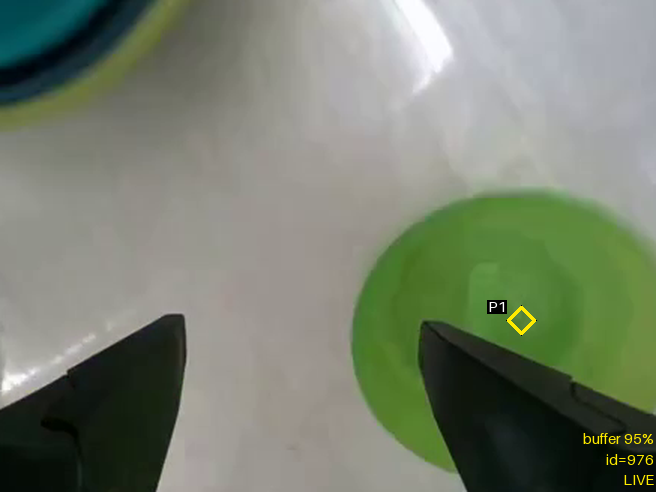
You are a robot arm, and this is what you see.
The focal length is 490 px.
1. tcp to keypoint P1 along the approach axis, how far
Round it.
9 cm.
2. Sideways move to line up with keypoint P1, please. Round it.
Right by 10 cm.
